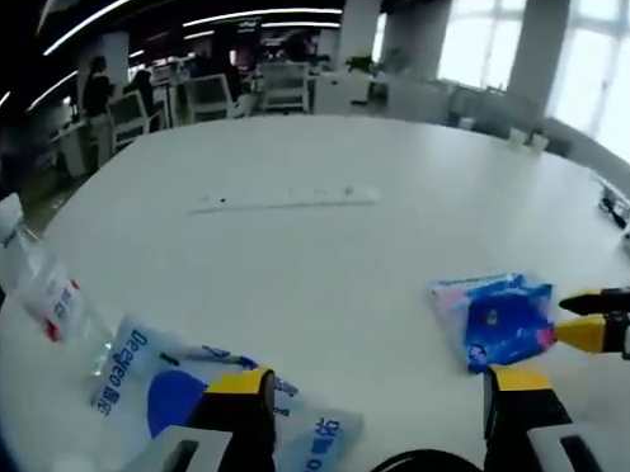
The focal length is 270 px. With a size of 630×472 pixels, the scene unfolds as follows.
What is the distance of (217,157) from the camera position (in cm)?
55.2

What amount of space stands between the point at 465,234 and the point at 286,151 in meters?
0.40

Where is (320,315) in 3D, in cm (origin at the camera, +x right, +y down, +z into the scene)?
(0.4, 7.1, 23.8)

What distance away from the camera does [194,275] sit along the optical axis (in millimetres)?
277

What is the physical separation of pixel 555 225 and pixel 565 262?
130mm

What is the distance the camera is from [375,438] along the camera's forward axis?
14.7 centimetres

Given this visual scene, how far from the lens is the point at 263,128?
2.388 feet

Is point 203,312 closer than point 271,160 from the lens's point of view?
Yes

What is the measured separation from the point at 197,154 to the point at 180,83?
3118 mm

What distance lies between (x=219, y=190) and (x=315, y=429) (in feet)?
1.25

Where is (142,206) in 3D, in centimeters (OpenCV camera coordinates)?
(-30.8, -5.7, 40.4)

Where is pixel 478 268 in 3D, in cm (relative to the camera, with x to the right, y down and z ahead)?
(19.5, 3.7, 28.0)

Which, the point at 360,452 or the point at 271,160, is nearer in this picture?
the point at 360,452

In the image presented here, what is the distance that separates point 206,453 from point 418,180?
0.50 m

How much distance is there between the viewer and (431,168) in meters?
0.52

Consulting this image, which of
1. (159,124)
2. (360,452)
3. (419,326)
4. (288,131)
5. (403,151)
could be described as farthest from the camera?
(159,124)

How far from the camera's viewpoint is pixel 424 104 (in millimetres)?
1701

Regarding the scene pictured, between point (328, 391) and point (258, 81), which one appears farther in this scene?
point (258, 81)

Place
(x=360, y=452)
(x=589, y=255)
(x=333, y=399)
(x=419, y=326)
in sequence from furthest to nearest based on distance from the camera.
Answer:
1. (x=589, y=255)
2. (x=419, y=326)
3. (x=333, y=399)
4. (x=360, y=452)

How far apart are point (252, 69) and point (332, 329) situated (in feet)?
9.98

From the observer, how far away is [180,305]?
24.5 centimetres

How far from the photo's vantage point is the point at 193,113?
2262 millimetres

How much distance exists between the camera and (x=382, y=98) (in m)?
3.23
